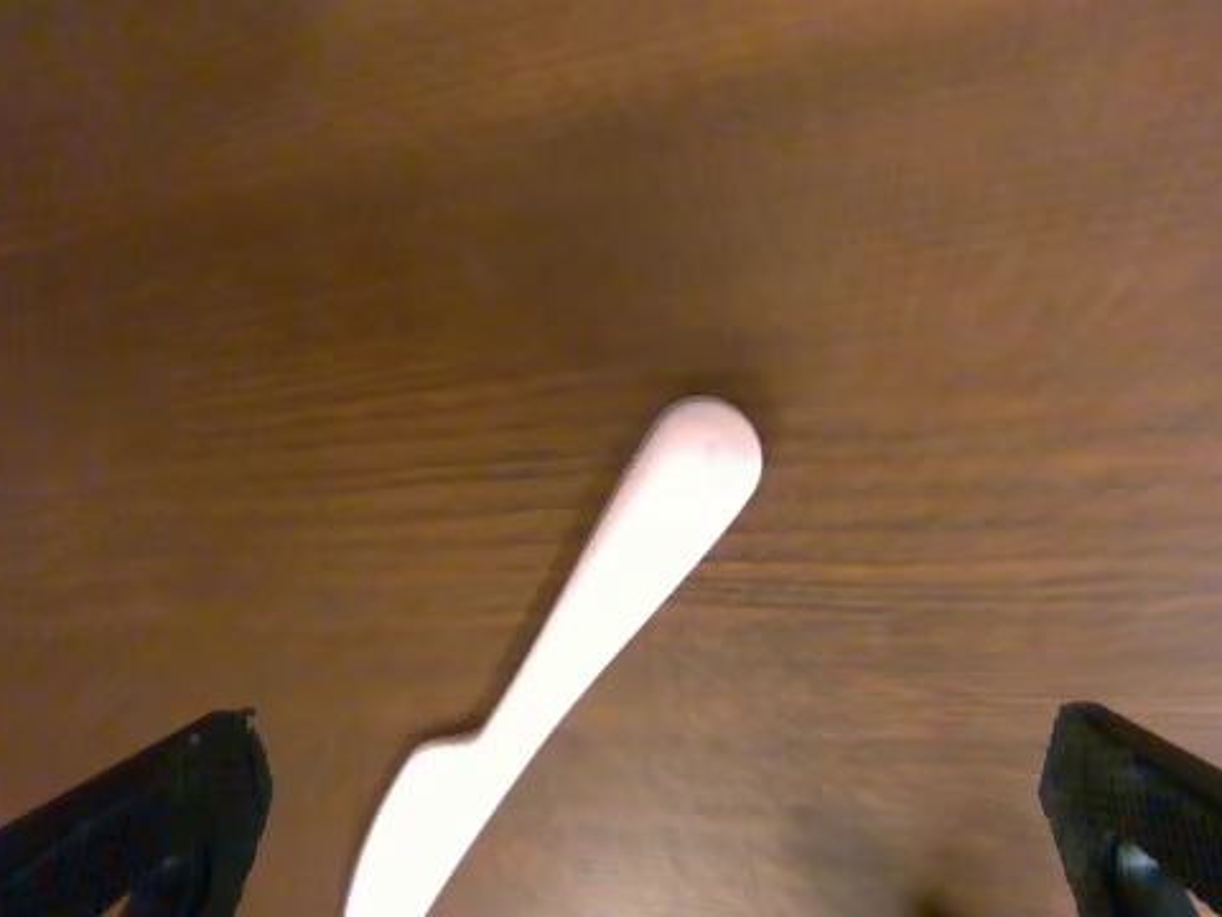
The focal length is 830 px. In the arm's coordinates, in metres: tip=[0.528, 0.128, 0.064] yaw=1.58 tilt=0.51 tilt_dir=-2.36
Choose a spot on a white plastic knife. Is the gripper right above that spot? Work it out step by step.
White plastic knife: pixel (607, 599)
Spot straight below the gripper: (786, 608)
Offset right in the image ≈ -0.037 m
Offset up in the image ≈ -0.002 m
Image right, in the arm's axes = (cos(yaw), sin(yaw)) = (cos(1.58), sin(1.58)) = (-0.009, 1.000)
Image up, in the arm's axes = (-sin(yaw), cos(yaw)) = (-1.000, -0.009)
Move = offset right * image right + offset up * image up = -0.037 * (-0.009, 1.000) + (-0.002) * (-1.000, -0.009) = (0.002, -0.037) m
Target = tip + move = (0.528, 0.128) + (0.002, -0.037) = (0.530, 0.091) m
Length of the move = sqrt(0.002^2 + (-0.037)^2) = 0.037 m
Lined up (within 0.02 m)? 0.037 >= 0.02, so no
